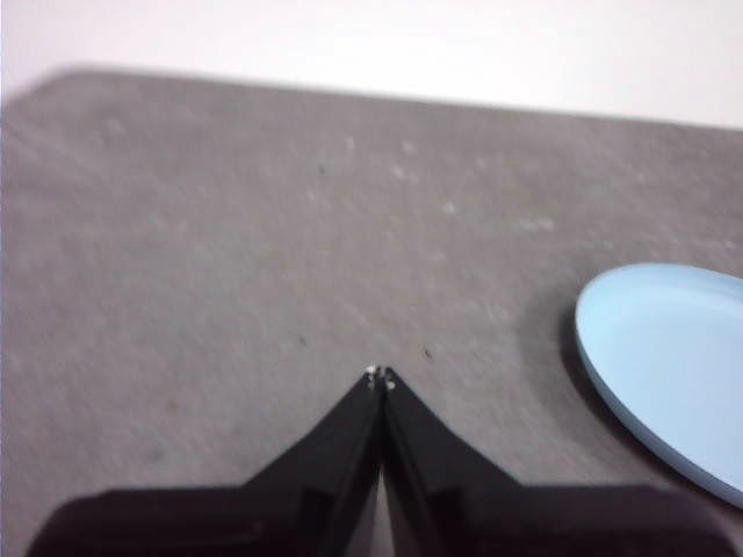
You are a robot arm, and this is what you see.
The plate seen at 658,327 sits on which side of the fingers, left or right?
Right
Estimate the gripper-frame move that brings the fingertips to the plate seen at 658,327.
Right by 18.6 centimetres, down by 8.3 centimetres, forward by 20.6 centimetres
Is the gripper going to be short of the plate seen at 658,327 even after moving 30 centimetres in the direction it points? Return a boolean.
False
